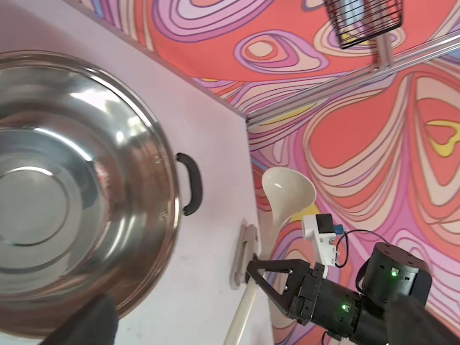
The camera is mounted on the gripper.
| the round steel pot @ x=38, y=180 lateral side relative to the gripper | left |
| forward gripper travel left to the round steel pot (centimetres) | 23.9 |
